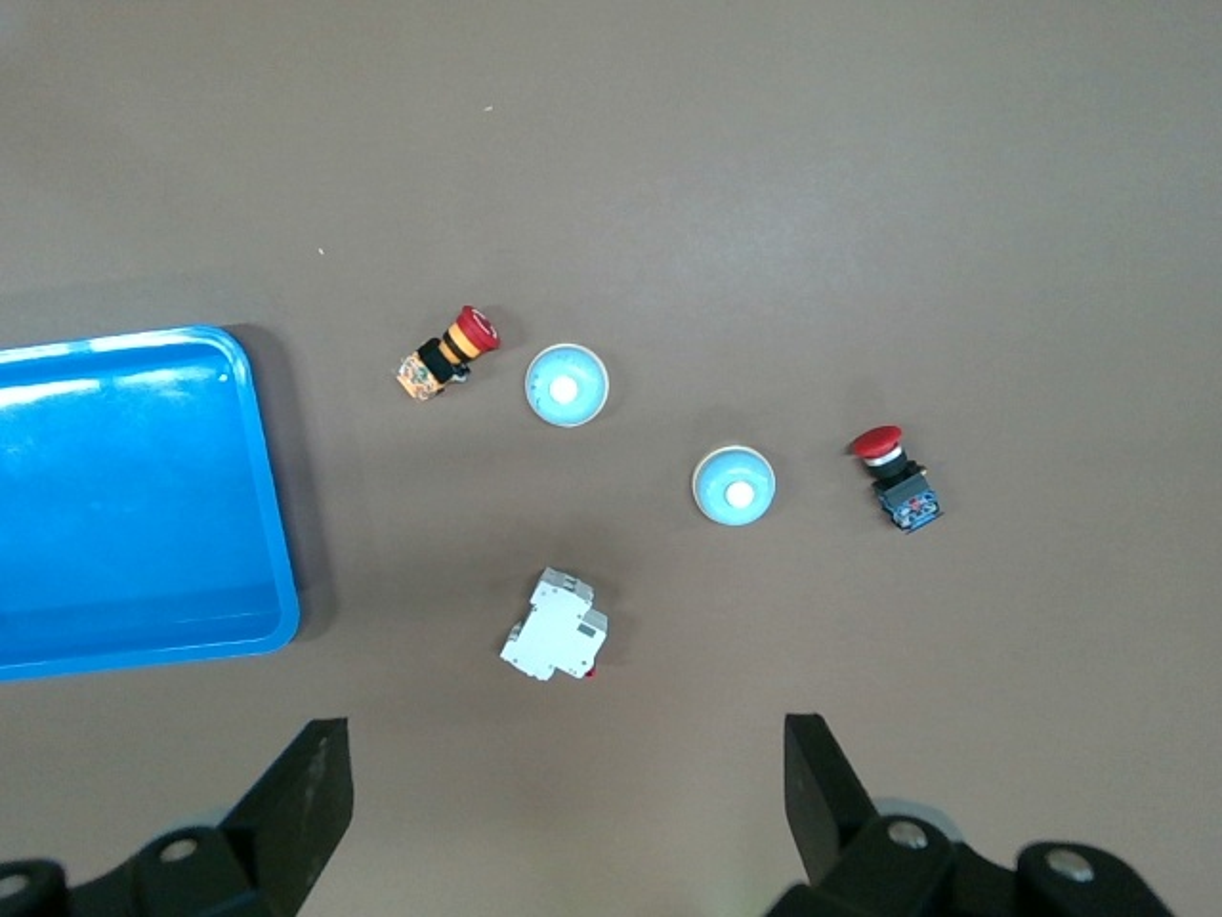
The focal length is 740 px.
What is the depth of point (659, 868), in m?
0.66
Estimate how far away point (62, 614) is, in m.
0.63
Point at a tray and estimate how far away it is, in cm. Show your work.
Location: (142, 533)
Opposite edges: (116, 337), (151, 663)
Span in the image = √((151 - 116)² + (663 - 337)²) = 328 px
Actual span ≈ 26.2 cm
Distance from the camera = focal length · actual span / span in the image = 740 · 26.2 / 328 = 59.1 cm
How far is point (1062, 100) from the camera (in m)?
0.53
